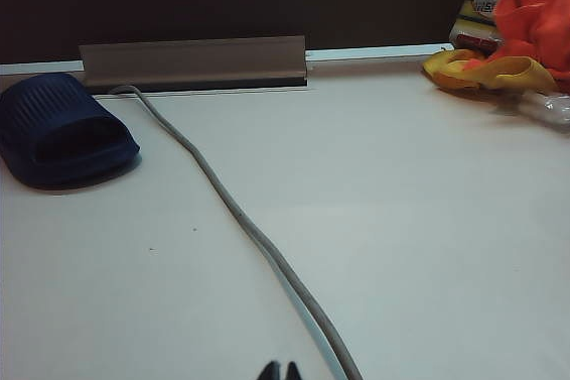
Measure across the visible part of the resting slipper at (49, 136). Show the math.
True size: about 11.2 cm
Endpoints: (6, 163), (101, 105)
Size in pixels = sqrt((101 - 6)^2 + (163 - 105)^2) = 111 px
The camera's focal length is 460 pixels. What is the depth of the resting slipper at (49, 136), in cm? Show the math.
Depth = focal length * true size / size in pixels = 460 * 11.2 / 111 = 46.4 cm
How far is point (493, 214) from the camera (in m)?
0.392
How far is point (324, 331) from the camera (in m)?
0.277
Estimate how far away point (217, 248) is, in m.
0.363
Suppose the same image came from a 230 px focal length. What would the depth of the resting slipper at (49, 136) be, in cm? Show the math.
Depth = focal length * true size / size in pixels = 230 * 11.2 / 111 = 23.2 cm
